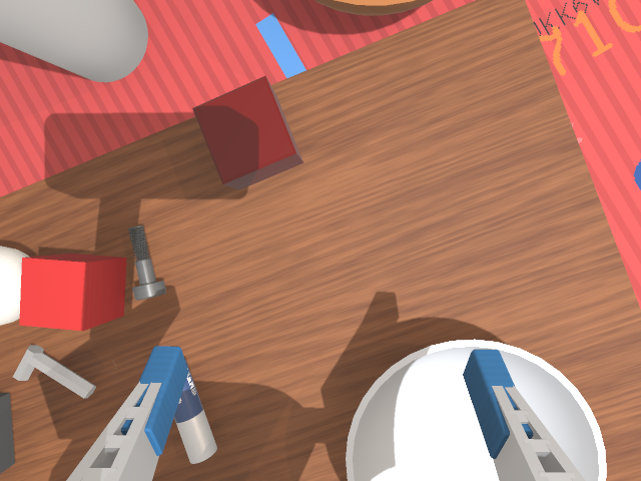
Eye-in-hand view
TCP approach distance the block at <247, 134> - 8.8 centimetres
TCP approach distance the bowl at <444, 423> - 2.3 centimetres
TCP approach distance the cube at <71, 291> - 5.0 centimetres
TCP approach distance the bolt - 7.1 centimetres
